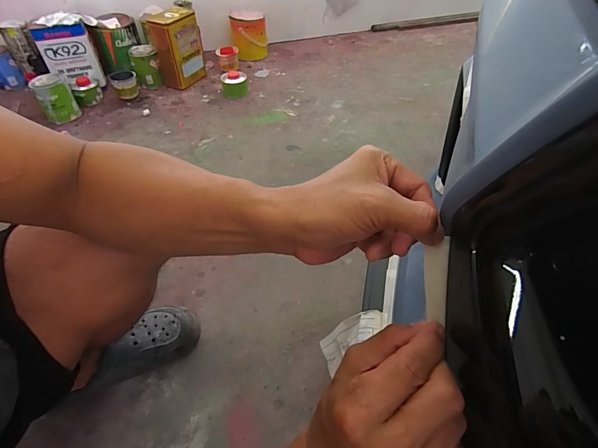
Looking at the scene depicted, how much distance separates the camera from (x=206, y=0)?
1.502m

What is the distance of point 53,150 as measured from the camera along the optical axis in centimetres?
27.8

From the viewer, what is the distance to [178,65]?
1.369 m

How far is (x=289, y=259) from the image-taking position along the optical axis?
0.832m

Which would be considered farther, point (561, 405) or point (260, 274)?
point (260, 274)

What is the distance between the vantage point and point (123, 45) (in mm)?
1384

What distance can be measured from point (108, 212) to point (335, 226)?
193mm

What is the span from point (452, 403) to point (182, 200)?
228 millimetres

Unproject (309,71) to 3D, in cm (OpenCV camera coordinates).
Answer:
(4.3, -65.6, 152.0)

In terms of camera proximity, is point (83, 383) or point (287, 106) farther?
point (287, 106)

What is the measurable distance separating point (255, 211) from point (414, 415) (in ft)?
0.524

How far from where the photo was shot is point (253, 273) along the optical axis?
807mm

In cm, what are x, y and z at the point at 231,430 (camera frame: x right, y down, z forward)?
(-11.3, 34.6, 59.5)

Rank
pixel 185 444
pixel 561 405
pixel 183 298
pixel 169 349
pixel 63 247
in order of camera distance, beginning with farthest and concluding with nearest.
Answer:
pixel 183 298, pixel 169 349, pixel 185 444, pixel 63 247, pixel 561 405

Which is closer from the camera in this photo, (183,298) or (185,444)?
(185,444)

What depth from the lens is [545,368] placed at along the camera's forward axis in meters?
0.193

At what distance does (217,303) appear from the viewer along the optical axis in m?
0.754

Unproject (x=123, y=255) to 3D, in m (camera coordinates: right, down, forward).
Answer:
(-0.182, 0.032, 0.367)

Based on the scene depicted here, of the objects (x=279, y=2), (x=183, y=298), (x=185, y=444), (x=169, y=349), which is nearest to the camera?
(x=185, y=444)

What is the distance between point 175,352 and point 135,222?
1.429ft

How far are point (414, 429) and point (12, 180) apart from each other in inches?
12.14

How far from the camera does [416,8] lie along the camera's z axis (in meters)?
1.783

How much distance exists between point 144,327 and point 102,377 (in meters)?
0.100
